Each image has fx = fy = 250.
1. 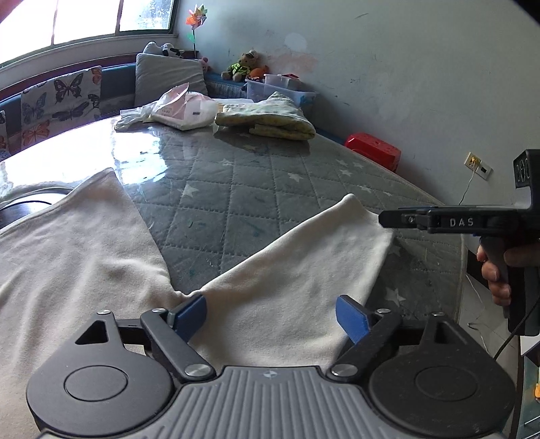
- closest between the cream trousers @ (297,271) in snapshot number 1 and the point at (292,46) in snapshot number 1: cream trousers @ (297,271) in snapshot number 1
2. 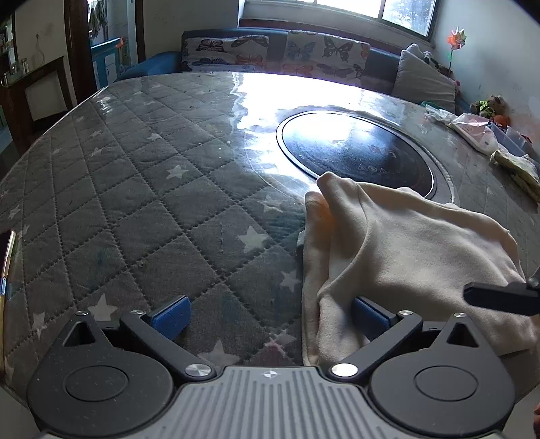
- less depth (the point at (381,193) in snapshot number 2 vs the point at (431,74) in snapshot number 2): point at (381,193) in snapshot number 2
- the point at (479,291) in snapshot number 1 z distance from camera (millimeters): 1219
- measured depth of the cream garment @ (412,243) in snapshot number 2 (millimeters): 174
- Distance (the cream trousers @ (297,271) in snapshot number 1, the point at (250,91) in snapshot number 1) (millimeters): 1624
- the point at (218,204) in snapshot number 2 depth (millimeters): 219
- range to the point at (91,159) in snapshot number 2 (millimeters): 257
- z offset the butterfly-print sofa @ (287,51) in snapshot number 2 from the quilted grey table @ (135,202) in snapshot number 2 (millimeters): 1205
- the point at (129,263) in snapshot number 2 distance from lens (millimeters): 172
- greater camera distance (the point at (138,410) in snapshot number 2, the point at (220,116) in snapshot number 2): point at (220,116) in snapshot number 2
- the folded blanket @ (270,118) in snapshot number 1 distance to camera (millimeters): 423
